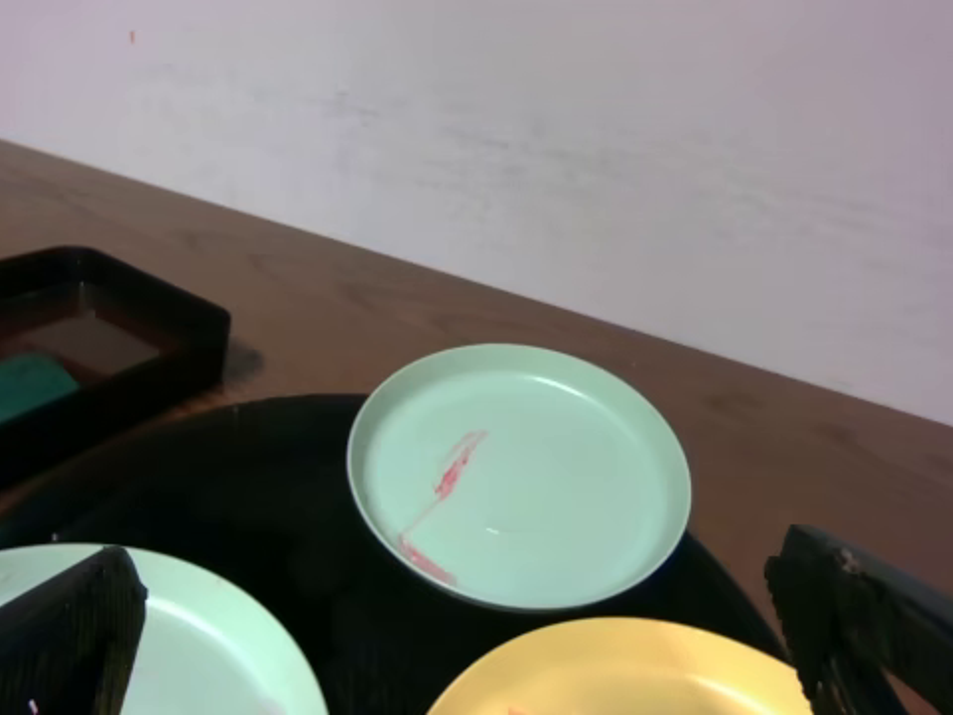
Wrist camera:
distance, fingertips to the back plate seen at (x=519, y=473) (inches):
11
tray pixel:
(x=286, y=519)
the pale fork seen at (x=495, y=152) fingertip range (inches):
pale fork not found
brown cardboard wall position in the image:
not in the image
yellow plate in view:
yes
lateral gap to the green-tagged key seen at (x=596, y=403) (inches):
can't see any green-tagged key
